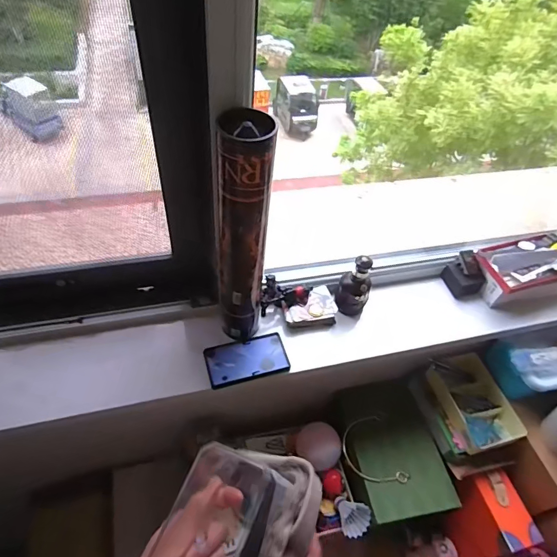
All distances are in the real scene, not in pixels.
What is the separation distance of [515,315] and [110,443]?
36.73 inches

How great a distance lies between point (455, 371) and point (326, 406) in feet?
1.00

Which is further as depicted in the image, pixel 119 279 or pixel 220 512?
pixel 119 279

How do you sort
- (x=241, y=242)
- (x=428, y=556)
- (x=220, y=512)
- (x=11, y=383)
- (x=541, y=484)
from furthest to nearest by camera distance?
(x=428, y=556) → (x=541, y=484) → (x=11, y=383) → (x=241, y=242) → (x=220, y=512)

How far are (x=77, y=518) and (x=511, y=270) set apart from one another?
1075mm

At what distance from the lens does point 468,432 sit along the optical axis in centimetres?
82.6

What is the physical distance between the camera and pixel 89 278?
28.07 inches

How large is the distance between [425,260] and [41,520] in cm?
102.9

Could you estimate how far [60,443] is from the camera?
0.90m

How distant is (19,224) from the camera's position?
2.779 feet

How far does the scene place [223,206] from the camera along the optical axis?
0.51m

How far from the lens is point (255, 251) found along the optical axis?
1.838 ft

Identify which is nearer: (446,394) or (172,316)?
(172,316)

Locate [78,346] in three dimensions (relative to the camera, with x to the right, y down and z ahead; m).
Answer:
(-0.357, 0.122, 0.724)

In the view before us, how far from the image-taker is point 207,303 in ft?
2.46

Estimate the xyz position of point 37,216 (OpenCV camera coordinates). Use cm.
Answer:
(-52.1, -13.3, 88.1)

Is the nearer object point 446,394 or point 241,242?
point 241,242

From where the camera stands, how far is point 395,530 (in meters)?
0.93

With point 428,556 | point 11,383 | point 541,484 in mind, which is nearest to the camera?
point 11,383

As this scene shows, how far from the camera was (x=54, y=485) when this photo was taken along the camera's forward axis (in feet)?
3.00

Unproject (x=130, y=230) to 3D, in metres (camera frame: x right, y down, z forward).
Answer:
(-0.318, -0.103, 0.878)

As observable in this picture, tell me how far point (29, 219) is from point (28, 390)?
14.70 inches

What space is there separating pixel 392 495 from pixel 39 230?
896 mm
